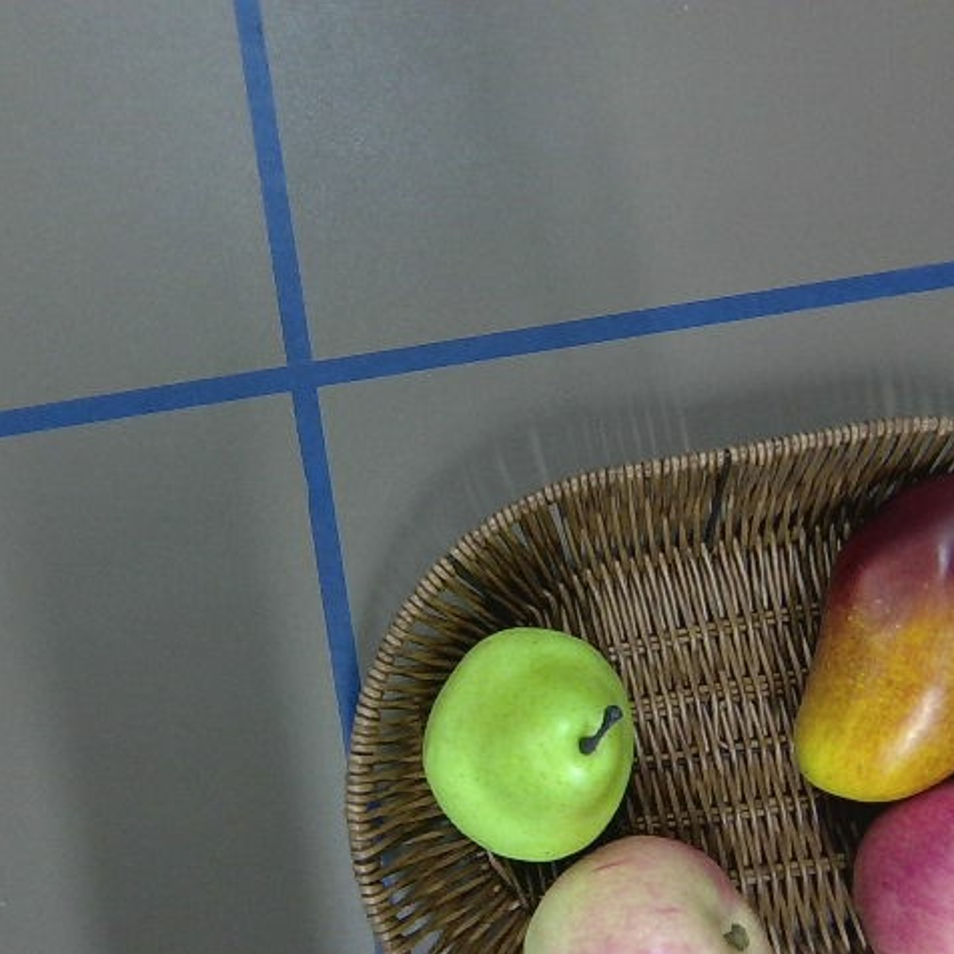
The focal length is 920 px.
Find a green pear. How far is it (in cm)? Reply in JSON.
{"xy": [530, 730], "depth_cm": 27.8}
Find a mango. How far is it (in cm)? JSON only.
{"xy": [934, 590], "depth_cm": 30.0}
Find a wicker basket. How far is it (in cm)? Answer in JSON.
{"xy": [684, 562], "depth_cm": 35.5}
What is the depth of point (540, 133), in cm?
36.8
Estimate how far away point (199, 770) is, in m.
0.361
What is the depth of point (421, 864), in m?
0.334
